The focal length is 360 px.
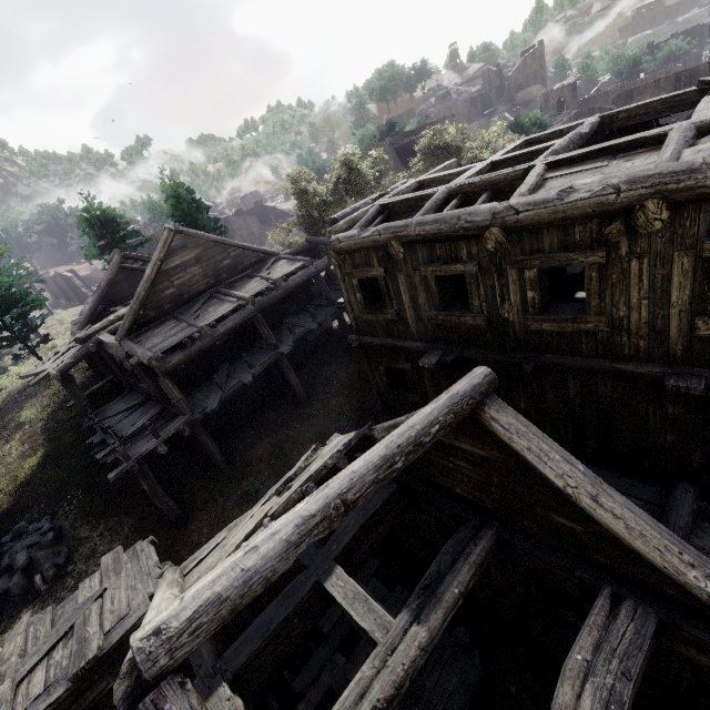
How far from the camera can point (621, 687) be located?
404 cm

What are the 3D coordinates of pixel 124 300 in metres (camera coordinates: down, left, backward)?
(-4.02, 16.84, -25.97)

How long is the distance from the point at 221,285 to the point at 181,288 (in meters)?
1.73

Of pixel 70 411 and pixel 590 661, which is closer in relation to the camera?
pixel 590 661

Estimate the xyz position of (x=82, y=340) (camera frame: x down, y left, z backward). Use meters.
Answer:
(-0.71, 12.85, -16.75)

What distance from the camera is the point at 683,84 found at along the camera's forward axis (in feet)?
145

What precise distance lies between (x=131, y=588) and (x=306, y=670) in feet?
16.5

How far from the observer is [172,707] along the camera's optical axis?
2812mm

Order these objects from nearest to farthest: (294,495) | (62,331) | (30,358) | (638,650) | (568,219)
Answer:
(638,650) → (568,219) → (294,495) → (30,358) → (62,331)

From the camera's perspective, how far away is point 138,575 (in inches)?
314

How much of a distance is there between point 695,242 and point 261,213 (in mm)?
74635

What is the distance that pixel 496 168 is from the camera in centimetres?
967

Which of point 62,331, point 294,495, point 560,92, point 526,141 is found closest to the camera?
point 294,495

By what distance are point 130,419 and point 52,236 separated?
80853mm

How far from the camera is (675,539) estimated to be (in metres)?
4.20

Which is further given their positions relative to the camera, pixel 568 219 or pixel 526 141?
pixel 526 141

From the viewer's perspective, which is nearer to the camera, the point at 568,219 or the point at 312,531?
the point at 312,531

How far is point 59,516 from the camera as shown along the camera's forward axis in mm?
15281

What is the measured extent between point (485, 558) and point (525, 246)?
5289 mm

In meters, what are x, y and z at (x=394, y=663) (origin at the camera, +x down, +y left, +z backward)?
(4.29, -0.55, -4.93)

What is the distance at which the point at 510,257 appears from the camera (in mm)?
6371

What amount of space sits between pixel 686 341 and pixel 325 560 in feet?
22.6

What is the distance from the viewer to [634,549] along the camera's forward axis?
170 inches
